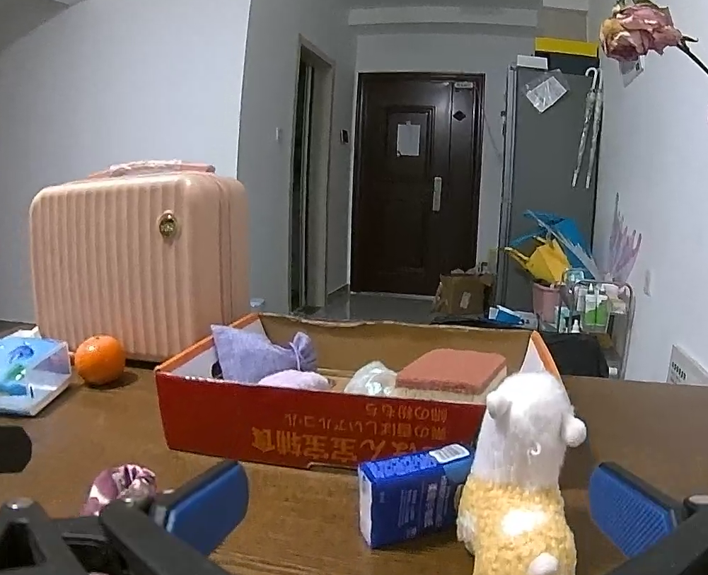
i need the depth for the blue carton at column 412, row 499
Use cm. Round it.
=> About 29 cm
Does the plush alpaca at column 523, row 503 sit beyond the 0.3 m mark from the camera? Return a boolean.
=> False
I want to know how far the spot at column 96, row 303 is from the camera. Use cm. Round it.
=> About 63 cm
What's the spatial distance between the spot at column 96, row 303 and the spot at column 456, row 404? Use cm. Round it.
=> About 49 cm
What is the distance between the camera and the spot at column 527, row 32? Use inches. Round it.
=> About 166 in
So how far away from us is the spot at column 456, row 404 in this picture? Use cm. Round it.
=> About 36 cm
